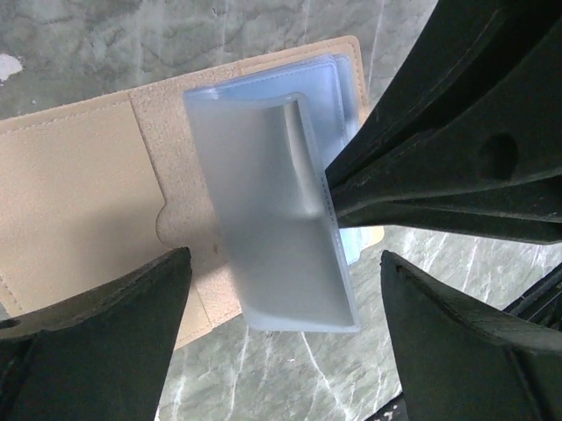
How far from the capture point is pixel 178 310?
0.14 meters

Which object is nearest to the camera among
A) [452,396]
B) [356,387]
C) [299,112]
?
[452,396]

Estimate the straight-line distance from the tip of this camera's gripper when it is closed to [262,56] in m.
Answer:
0.08

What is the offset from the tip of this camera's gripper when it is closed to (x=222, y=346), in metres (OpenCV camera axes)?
(-0.029, 0.046, 0.030)

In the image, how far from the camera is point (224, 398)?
18.9cm

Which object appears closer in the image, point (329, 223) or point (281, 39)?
point (329, 223)

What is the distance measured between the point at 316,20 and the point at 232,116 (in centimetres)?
6.6

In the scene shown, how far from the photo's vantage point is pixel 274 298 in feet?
0.49

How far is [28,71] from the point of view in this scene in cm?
11.6

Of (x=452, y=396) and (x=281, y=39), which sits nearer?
(x=452, y=396)

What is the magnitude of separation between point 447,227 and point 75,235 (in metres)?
0.12

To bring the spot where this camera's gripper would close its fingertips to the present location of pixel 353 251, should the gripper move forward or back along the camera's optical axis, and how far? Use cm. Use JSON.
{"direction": "forward", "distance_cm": 4.3}

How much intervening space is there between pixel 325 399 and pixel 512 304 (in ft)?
0.68

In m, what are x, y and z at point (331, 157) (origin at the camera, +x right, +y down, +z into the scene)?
(0.023, -0.024, 0.172)

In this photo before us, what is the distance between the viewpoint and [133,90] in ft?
0.43

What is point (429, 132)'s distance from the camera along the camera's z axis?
0.271 ft

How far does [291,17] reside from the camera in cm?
15.1

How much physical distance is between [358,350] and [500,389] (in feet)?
0.60

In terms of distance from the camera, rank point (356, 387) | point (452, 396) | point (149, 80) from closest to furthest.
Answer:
1. point (452, 396)
2. point (149, 80)
3. point (356, 387)

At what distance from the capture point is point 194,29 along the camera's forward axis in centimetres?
13.5

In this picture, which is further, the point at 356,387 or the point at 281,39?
the point at 356,387

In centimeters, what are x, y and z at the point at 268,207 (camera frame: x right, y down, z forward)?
(-0.4, -0.1, 12.7)

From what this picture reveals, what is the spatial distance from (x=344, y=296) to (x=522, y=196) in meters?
0.07

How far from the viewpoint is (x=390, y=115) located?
93 millimetres

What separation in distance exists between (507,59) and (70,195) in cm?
13.1

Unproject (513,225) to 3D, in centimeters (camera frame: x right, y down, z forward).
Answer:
(7.0, 0.5, 11.0)

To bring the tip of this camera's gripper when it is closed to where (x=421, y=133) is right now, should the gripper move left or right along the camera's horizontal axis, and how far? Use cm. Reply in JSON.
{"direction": "right", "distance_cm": 3.1}
